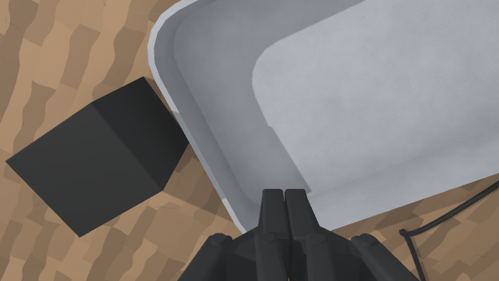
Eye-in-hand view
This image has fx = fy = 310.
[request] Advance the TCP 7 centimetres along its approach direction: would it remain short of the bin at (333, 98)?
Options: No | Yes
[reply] Yes
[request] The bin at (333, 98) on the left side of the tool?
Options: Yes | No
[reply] No
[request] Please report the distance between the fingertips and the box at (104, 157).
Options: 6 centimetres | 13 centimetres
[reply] 13 centimetres
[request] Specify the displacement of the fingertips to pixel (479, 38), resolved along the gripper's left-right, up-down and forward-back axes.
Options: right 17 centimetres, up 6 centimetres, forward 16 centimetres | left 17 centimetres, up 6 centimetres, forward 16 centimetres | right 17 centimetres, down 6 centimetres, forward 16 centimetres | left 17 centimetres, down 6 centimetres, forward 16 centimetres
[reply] right 17 centimetres, up 6 centimetres, forward 16 centimetres
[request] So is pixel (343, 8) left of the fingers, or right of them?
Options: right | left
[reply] right
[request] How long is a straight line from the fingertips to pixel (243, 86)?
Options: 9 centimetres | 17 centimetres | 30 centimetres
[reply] 17 centimetres
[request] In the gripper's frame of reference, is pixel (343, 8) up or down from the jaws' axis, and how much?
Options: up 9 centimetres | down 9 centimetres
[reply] up 9 centimetres
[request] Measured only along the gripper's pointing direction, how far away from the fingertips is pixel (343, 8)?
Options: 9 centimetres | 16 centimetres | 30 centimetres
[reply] 16 centimetres
